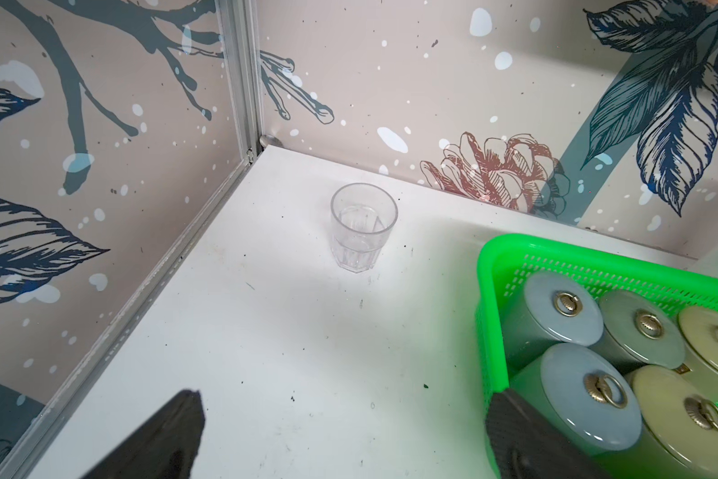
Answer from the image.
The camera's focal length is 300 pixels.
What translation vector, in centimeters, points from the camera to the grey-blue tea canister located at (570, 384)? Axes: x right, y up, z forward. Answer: 18.0, -11.7, 24.4
